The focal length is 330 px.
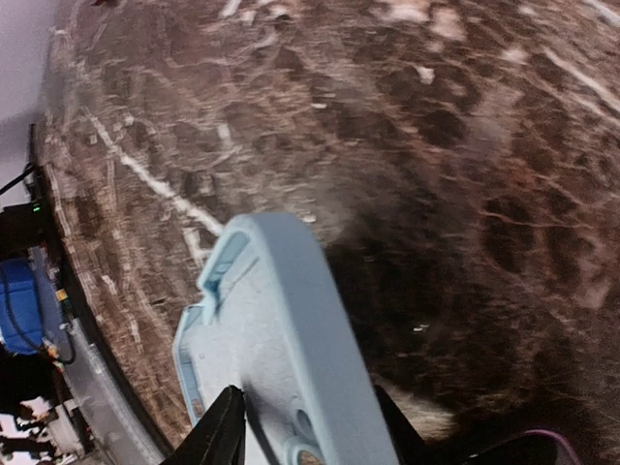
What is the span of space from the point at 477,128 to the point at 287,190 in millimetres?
65

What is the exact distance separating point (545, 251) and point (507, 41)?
0.178 ft

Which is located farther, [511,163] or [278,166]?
[278,166]

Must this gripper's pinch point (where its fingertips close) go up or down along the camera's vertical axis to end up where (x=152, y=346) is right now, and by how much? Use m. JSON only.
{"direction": "down", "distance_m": 0.027}

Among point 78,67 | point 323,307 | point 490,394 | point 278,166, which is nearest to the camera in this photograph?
point 323,307

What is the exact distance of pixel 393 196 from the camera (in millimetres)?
91

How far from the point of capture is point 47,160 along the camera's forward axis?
344 millimetres

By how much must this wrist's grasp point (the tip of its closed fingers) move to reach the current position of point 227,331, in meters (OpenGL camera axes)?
(-0.024, 0.020, -0.010)

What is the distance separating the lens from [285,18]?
10.1cm

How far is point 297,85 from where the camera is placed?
10.4 centimetres

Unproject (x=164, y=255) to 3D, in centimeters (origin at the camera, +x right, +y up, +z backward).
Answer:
(-7.5, -1.2, -17.2)

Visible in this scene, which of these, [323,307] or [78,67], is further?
[78,67]

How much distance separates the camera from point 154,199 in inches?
6.68

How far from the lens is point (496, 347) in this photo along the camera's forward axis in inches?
3.09

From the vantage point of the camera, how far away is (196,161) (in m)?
0.142

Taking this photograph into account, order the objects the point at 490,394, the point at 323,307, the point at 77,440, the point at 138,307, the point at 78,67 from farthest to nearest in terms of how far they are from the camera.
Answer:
the point at 77,440
the point at 78,67
the point at 138,307
the point at 490,394
the point at 323,307

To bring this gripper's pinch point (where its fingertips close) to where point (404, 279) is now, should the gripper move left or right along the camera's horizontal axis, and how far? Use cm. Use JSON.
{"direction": "right", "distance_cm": 3.0}

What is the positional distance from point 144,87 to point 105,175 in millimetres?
84

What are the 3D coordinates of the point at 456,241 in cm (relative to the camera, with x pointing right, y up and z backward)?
(4.2, -0.2, -8.2)

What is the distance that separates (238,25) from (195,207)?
0.271 feet

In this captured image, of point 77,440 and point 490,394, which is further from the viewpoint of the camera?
point 77,440

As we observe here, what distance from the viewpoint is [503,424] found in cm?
7.8

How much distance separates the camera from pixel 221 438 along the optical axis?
6.9 cm

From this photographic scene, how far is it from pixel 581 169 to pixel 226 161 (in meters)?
0.121

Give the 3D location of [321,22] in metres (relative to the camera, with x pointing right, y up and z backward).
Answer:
(0.007, 0.069, -0.094)

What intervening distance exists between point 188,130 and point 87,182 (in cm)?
16.3

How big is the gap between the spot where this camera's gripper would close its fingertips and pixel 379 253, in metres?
0.052
